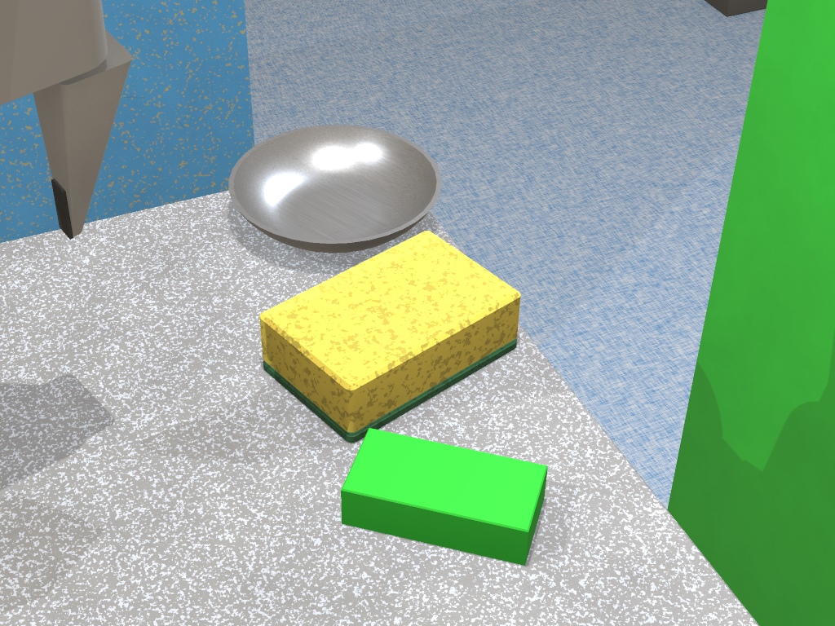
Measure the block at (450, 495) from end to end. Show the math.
Actual span ~ 8.7 cm
Opposite edges: (349, 473), (538, 516)
Span in the image = sqrt((538 - 349)**2 + (516 - 473)**2) = 194 px
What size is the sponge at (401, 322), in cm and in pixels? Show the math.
Actual span ~ 12.1 cm
Opposite edges: (287, 390), (489, 272)
Span in the image = sqrt((489 - 287)**2 + (390 - 272)**2) = 234 px
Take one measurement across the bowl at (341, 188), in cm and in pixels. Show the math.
Actual span ~ 12.2 cm
Opposite edges: (228, 188), (440, 188)
Span in the image = 440 - 228 = 212 px
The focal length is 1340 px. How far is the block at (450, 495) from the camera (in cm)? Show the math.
Distance = focal length * actual span / span in the image = 1340 * 8.7 / 194 = 60.1 cm
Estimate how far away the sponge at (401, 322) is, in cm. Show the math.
Distance = focal length * actual span / span in the image = 1340 * 12.1 / 234 = 69.3 cm
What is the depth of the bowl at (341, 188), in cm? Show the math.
Distance = focal length * actual span / span in the image = 1340 * 12.2 / 212 = 77.1 cm
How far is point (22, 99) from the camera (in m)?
1.076
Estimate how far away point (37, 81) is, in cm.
47.8
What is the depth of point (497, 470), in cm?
60.9
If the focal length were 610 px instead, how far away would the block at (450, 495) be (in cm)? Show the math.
Distance = focal length * actual span / span in the image = 610 * 8.7 / 194 = 27.4 cm
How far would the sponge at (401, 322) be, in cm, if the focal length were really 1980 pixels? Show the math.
Distance = focal length * actual span / span in the image = 1980 * 12.1 / 234 = 102.4 cm
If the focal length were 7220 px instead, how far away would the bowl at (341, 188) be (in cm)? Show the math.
Distance = focal length * actual span / span in the image = 7220 * 12.2 / 212 = 415.5 cm
